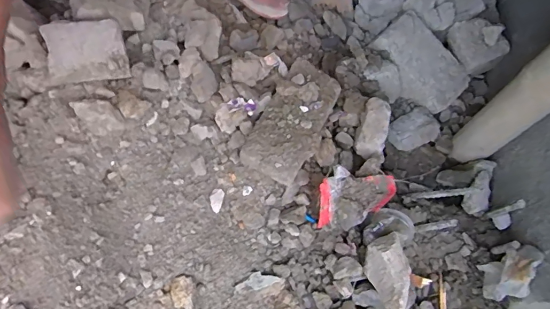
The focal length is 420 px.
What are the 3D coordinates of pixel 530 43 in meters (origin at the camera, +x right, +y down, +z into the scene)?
(0.518, -0.226, 0.835)

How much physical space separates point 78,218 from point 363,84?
21.27 inches

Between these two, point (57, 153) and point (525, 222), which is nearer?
point (525, 222)

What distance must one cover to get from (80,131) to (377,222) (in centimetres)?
52.3

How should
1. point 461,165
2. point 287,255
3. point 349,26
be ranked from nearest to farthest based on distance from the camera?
1. point 287,255
2. point 461,165
3. point 349,26

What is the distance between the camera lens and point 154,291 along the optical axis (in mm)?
644

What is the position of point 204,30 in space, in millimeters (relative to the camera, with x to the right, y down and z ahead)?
(-127, -224, 758)

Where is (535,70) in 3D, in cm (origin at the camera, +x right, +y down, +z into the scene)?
(33.8, -10.9, 53.4)

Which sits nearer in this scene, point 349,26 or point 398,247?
point 398,247

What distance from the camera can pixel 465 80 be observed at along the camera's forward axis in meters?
0.843

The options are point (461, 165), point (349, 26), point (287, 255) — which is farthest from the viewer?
point (349, 26)

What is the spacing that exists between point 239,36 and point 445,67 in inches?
16.22

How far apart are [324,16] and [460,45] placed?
0.915 ft

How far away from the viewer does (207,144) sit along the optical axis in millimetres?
740

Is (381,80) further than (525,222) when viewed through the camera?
Yes

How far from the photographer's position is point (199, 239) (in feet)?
2.206

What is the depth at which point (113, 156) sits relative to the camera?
0.741 meters

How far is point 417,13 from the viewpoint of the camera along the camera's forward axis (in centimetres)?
84.6

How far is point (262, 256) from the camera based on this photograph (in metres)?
0.692

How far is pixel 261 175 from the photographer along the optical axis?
72.6 centimetres

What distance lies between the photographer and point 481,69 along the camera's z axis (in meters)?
0.897

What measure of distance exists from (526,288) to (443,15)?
0.548 metres

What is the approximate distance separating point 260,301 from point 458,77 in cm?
57.9
